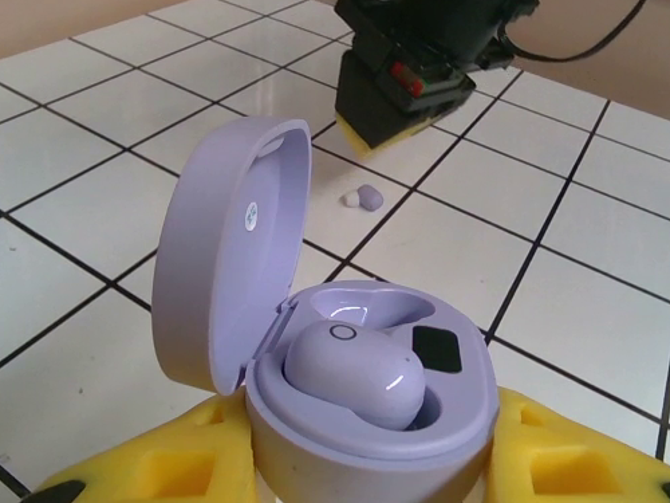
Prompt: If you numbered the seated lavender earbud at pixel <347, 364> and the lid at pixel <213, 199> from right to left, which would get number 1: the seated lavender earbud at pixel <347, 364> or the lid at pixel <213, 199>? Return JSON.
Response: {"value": "the seated lavender earbud"}

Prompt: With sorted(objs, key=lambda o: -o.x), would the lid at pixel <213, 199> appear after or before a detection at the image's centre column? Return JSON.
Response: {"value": "after"}

